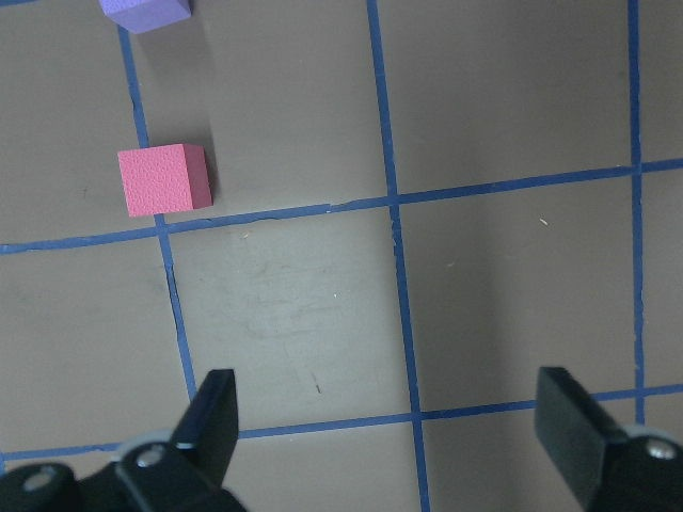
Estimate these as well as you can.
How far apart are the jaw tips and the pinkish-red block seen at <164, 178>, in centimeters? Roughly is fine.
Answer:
~35 centimeters.
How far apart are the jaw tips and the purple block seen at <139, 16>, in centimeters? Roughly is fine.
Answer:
~42 centimeters.
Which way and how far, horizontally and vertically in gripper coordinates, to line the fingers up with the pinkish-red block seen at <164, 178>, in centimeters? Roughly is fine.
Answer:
Left 18 centimeters, up 5 centimeters.
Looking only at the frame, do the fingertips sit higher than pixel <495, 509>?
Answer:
Yes.
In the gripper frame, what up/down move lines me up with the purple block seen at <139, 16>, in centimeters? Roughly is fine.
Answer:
Up 19 centimeters.
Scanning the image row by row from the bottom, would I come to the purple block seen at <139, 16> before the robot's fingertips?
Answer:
No.
